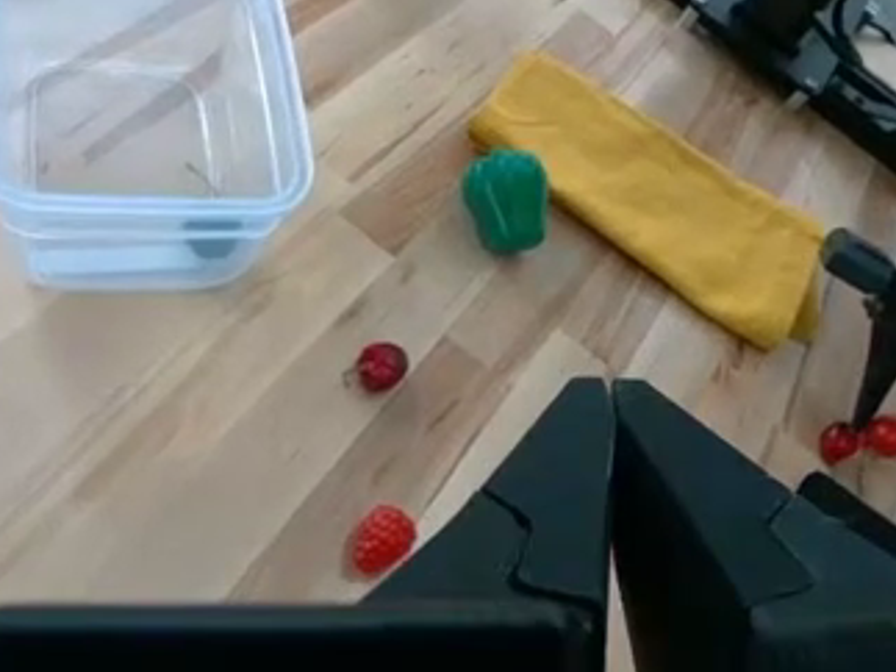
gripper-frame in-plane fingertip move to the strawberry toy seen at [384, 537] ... 74 mm to the left, 170 mm down
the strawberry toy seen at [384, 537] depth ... 362 mm
